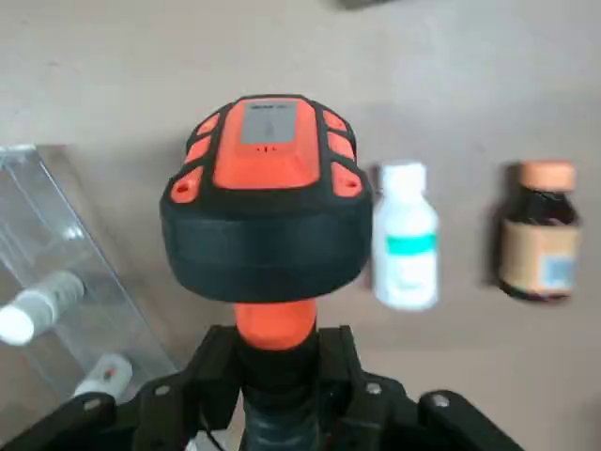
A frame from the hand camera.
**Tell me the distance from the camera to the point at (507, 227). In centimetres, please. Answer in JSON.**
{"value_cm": 26.6}

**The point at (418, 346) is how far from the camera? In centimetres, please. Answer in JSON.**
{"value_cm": 31.8}

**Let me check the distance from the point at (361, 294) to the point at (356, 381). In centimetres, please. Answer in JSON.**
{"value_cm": 19.8}

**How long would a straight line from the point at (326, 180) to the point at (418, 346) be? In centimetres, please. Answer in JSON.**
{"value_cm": 26.9}

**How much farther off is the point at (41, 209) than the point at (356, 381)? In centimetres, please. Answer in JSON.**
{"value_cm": 17.0}

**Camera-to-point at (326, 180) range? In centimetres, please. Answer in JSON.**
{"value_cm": 9.4}

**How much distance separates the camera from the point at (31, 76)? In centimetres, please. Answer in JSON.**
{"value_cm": 24.7}

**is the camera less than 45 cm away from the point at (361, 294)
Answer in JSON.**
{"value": true}

